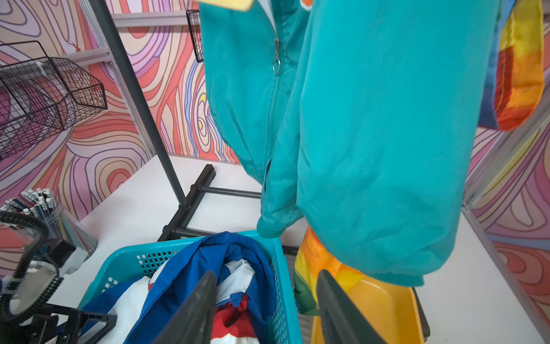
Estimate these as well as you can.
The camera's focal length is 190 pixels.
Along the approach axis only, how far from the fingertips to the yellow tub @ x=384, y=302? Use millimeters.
~182 millimeters
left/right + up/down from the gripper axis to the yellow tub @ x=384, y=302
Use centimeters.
Right: 24.5 centimeters, down: 31.6 centimeters
